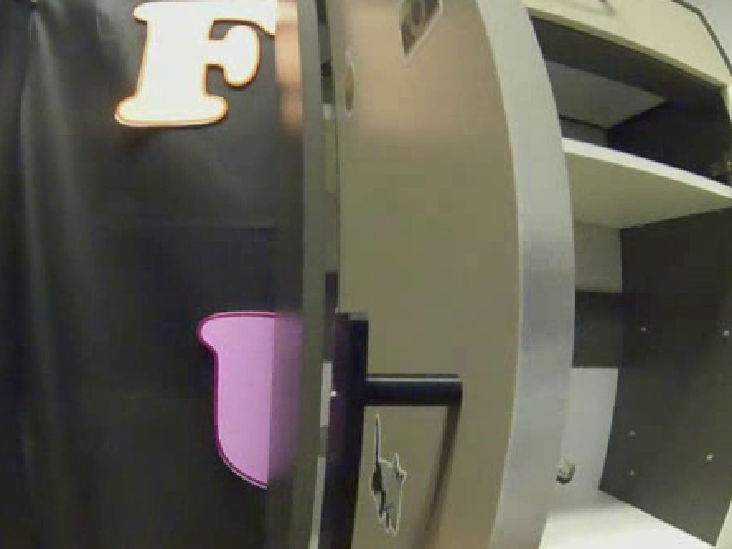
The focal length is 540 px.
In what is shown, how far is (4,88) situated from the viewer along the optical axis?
0.665 m

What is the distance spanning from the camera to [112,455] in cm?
70.5

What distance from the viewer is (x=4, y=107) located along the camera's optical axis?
0.665m

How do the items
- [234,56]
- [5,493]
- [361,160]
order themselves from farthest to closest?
[234,56]
[5,493]
[361,160]

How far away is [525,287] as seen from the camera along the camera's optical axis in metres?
0.119

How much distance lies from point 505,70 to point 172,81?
800 mm

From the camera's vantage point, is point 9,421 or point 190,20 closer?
point 9,421

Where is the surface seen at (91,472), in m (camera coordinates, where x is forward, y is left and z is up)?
(0.692, 0.425, -0.352)

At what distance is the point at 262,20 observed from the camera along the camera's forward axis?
2.698 feet

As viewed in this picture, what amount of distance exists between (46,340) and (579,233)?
2.733 feet

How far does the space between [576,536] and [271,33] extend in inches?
37.57

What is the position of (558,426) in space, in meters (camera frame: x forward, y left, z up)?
(0.118, -0.048, -0.038)

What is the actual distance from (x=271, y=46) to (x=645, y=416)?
0.862 metres

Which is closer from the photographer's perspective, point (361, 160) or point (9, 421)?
point (361, 160)

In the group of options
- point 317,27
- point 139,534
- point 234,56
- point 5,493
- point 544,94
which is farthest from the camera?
point 234,56

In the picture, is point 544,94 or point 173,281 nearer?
point 544,94

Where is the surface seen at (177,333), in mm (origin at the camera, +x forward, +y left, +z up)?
(752, 283, -99)

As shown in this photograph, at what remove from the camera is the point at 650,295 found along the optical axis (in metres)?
0.695

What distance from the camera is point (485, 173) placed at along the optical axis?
138 millimetres

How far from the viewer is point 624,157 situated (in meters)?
0.472

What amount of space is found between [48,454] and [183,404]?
24.5 cm

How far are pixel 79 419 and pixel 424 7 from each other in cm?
79.2

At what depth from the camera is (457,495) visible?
138 mm
